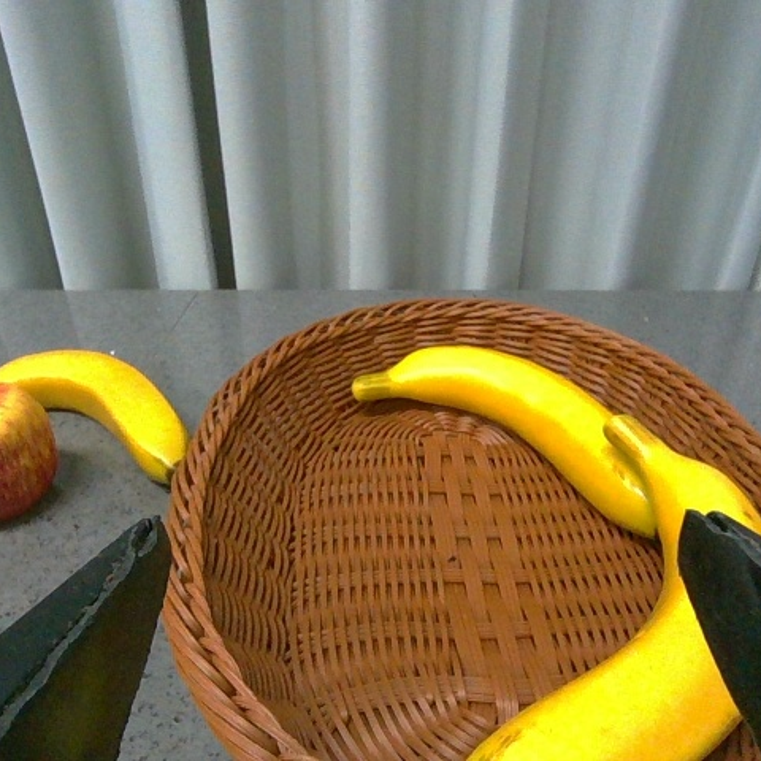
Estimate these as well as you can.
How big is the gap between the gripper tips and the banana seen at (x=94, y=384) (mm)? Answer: Approximately 341 mm.
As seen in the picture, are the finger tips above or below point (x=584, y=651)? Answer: The finger tips appear above point (x=584, y=651) in the picture.
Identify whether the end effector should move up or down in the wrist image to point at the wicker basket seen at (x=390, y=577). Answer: That's a move down.
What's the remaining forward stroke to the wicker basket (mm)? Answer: Around 126 mm forward.
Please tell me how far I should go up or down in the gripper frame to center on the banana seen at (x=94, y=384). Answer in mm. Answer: Shift 126 mm down.
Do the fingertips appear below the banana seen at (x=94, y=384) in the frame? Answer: Yes.
